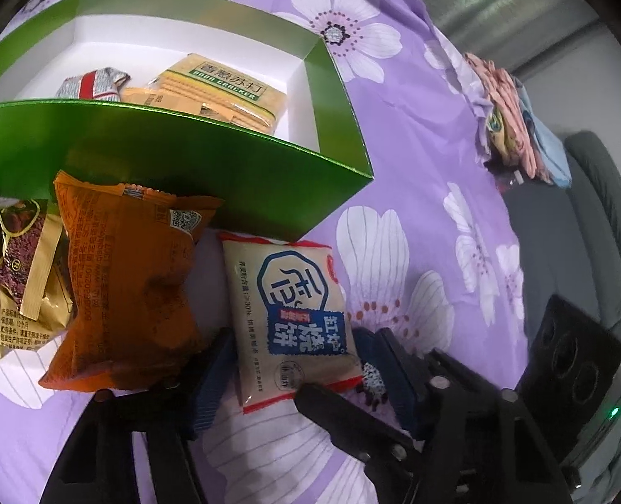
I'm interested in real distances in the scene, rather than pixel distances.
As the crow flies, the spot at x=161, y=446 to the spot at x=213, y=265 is 9.0 cm.
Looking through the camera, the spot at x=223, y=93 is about 15.4 cm away.
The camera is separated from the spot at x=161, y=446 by 4.5 cm.
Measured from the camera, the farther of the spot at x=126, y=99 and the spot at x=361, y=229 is the spot at x=361, y=229.
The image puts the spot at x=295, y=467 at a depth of 9.8 cm.
